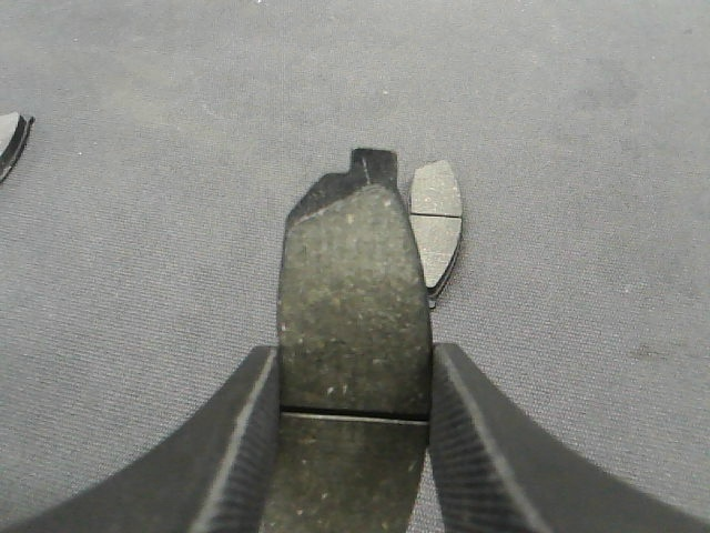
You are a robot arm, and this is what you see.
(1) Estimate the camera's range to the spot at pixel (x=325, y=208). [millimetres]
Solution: 116 millimetres
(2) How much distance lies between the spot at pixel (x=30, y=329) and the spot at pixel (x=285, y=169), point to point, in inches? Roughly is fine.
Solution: 7 inches
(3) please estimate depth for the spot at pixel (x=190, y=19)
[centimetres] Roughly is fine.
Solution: 51 centimetres
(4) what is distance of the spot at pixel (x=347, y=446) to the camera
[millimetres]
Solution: 117 millimetres
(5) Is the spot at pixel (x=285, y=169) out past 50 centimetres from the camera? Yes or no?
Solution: no
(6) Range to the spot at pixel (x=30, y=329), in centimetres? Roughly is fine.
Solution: 34 centimetres
